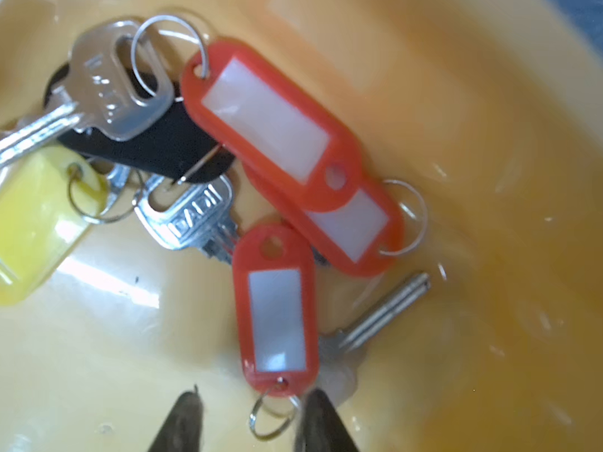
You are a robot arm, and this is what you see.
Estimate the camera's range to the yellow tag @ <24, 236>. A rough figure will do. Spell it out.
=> Ten centimetres.
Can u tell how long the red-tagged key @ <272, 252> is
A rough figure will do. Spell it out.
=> Five centimetres.
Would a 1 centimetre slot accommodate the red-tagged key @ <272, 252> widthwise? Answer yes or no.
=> No.
